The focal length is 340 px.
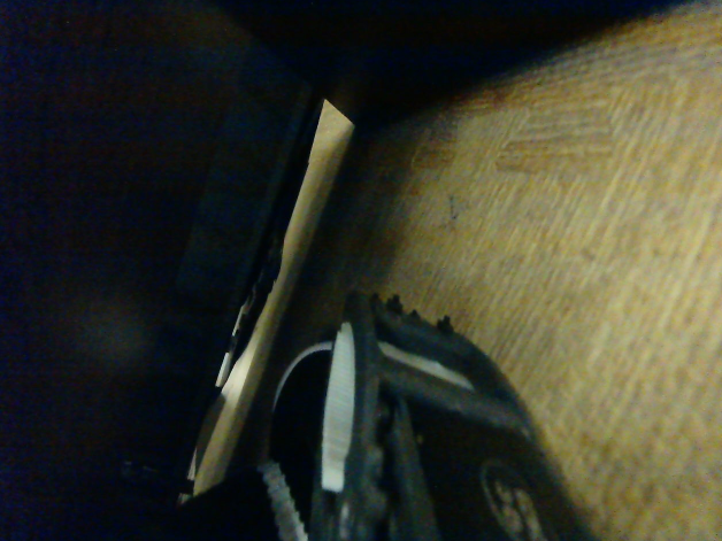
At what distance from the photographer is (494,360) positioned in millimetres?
81

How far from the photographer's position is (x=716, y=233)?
0.173ft

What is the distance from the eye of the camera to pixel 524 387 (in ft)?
0.240

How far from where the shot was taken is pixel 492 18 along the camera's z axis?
0.101 metres

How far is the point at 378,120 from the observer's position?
8.69 inches

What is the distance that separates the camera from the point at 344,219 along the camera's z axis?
21.9 cm
